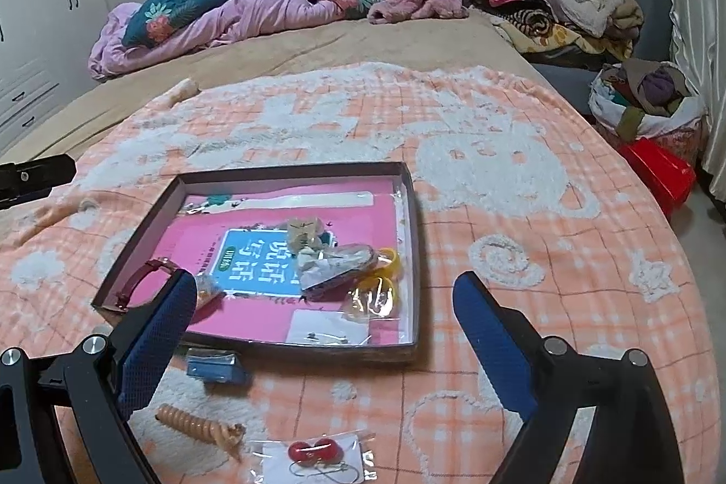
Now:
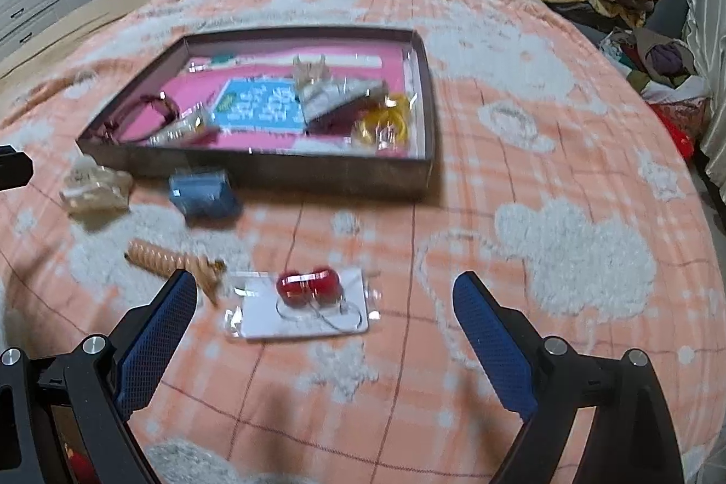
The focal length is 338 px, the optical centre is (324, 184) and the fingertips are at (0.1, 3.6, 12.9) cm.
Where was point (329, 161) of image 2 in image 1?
[323, 350]
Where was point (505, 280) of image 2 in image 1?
[484, 430]
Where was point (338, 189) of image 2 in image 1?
[335, 364]
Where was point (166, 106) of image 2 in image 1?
[170, 269]
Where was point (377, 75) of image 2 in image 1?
[368, 218]
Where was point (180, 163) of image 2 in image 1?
[192, 340]
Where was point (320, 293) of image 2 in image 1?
[324, 459]
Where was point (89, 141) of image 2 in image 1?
[103, 307]
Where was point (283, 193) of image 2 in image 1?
[287, 364]
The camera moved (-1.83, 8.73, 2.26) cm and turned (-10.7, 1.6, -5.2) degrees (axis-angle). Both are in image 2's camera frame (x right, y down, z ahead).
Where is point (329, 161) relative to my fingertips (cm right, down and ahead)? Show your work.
In image 1: (323, 350)
Lens distortion: too large to triangulate
Depth by eye ≈ 20.9 cm
Right of the camera = (x - centre x) · depth / focal length = (329 - 324) · 20.9 / 338 = 0.3 cm
Down from the camera = (y - centre y) · depth / focal length = (161 - 184) · 20.9 / 338 = -1.4 cm
Offset = (right, down, depth) - fingertips = (0.3, -1.4, 20.9) - (0.1, 3.6, 12.9) = (0.2, -5.0, 8.0) cm
Would closing now pinch that exact spot? no
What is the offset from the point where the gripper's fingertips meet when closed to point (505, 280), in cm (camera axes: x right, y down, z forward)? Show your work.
In image 1: (484, 430)
Lens distortion: too large to triangulate
Depth by eye ≈ 17.8 cm
Right of the camera ≈ 11.0 cm
Down from the camera ≈ 5.9 cm
Offset = (right, down, depth) - fingertips = (11.0, 5.9, 17.8) - (0.1, 3.6, 12.9) = (10.9, 2.3, 4.9) cm
Would closing now pinch that exact spot? no
